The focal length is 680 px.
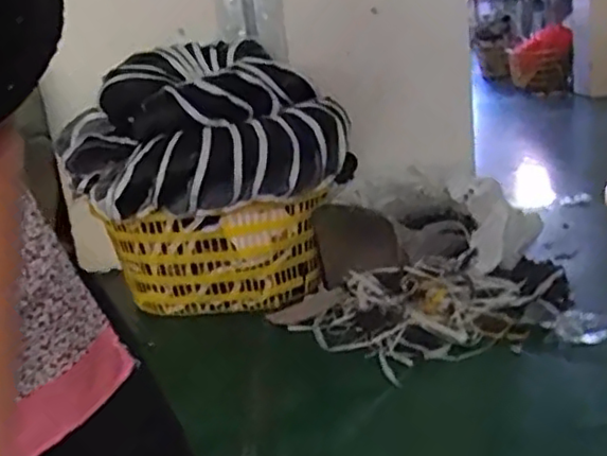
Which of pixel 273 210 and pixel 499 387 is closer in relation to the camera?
pixel 499 387

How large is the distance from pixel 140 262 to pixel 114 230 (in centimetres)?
9.5

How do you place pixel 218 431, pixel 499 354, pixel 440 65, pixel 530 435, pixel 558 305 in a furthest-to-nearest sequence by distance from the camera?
pixel 440 65 > pixel 558 305 > pixel 499 354 > pixel 218 431 > pixel 530 435

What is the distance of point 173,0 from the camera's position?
1.754 meters

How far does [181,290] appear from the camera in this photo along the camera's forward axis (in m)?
1.635

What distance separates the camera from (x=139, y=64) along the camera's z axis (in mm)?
1649

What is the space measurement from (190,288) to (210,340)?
16.0 cm

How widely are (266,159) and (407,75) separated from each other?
20.90 inches

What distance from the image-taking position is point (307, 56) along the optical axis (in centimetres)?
184.7

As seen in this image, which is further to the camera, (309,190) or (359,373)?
(309,190)

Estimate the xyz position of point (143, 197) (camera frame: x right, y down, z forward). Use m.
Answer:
(-0.338, -0.064, 1.449)

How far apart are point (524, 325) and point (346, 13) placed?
0.914 m

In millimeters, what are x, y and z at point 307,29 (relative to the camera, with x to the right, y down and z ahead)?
(12, -538, 1838)

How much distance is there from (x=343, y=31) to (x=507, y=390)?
1032mm

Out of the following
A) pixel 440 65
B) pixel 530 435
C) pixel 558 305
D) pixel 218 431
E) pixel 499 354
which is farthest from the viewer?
pixel 440 65

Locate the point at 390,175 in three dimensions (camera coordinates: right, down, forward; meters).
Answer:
(0.242, -0.146, 1.881)

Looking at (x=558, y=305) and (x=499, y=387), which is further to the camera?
(x=558, y=305)

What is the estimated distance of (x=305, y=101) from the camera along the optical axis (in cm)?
154.8

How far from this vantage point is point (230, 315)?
162.3 cm

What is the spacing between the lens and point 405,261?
1.546 m

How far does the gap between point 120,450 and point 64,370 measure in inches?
10.95

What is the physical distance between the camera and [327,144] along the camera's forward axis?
153.2 centimetres

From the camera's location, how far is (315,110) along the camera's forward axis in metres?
1.533
